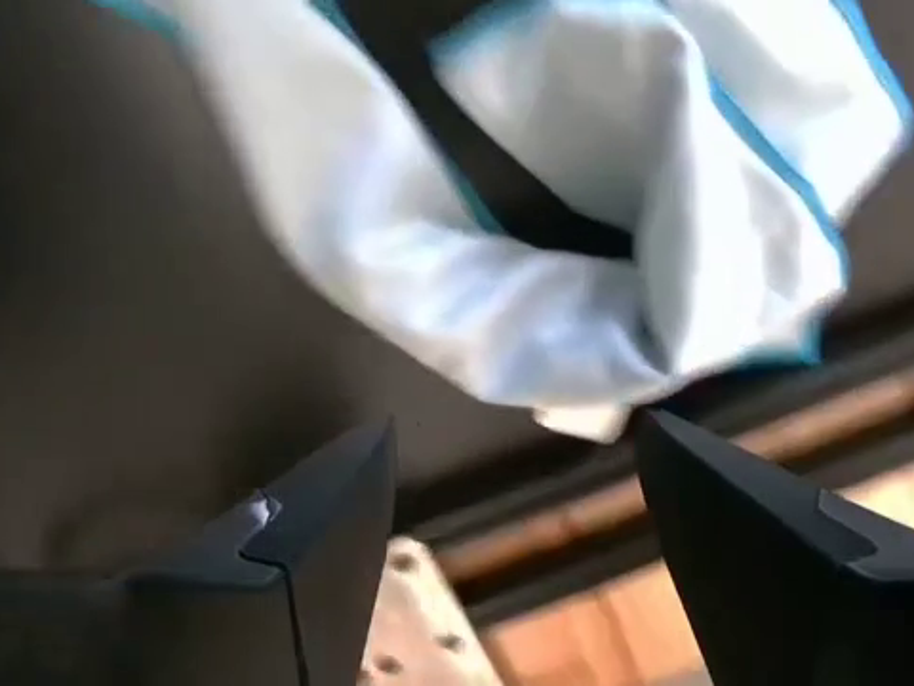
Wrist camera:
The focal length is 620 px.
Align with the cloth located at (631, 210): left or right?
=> Right for the cloth located at (631, 210).
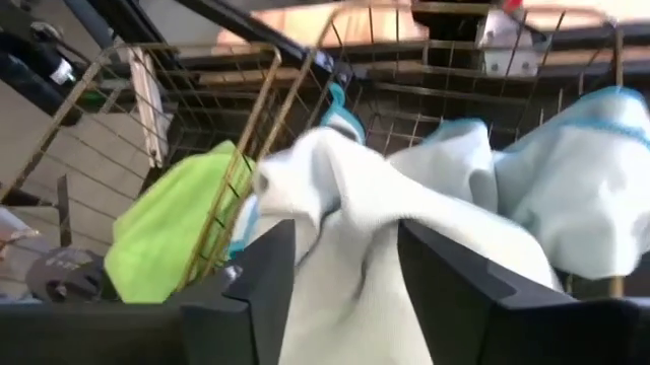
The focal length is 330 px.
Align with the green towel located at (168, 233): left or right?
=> Left for the green towel located at (168, 233).
